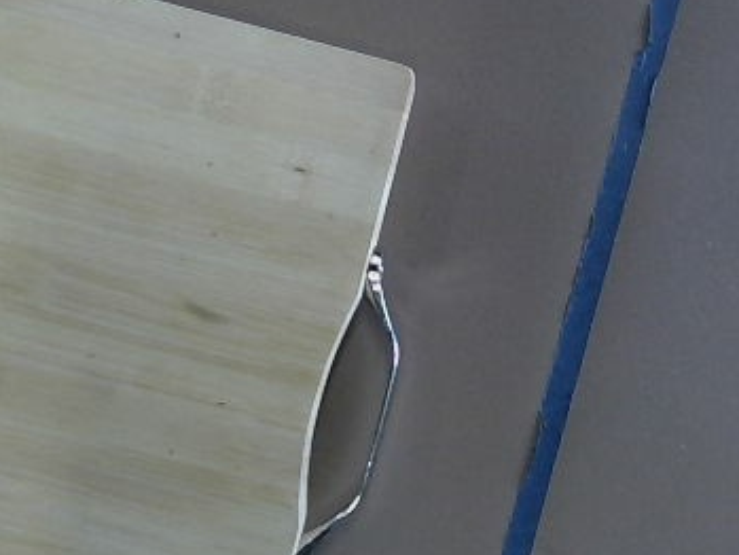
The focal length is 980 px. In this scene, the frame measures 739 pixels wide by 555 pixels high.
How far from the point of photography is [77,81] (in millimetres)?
350

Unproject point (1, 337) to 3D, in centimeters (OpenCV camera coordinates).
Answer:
(-12.6, 2.1, 35.2)

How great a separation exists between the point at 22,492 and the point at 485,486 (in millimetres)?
161

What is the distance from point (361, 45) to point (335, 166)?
4.7 centimetres

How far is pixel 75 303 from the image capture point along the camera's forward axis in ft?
1.147

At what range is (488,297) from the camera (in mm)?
349

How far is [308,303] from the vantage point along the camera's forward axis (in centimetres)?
34.3

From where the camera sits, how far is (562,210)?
0.347 metres

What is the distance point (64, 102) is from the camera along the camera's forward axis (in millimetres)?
350

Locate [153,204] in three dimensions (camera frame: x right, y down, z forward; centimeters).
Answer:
(-7.4, -2.5, 34.7)

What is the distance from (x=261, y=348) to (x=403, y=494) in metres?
0.073

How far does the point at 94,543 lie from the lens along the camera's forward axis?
1.150 ft

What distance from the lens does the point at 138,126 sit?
348 millimetres

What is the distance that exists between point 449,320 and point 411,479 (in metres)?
0.059

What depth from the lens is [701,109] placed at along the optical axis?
34.3 cm

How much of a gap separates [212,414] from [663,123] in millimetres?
190

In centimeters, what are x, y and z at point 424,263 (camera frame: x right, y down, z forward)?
(2.0, -0.5, 35.1)

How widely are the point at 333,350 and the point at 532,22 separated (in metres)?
0.137
